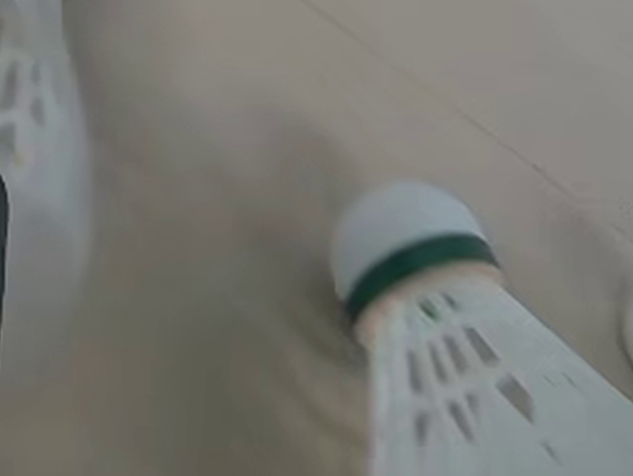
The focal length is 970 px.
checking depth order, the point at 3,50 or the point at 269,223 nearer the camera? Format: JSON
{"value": "point at 3,50"}

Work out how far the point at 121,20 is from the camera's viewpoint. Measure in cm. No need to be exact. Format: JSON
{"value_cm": 16}

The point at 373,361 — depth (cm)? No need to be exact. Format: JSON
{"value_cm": 16}

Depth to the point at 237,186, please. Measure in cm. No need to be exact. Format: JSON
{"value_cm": 16}

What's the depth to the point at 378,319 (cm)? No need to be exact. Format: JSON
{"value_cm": 16}

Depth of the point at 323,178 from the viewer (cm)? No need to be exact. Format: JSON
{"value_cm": 18}

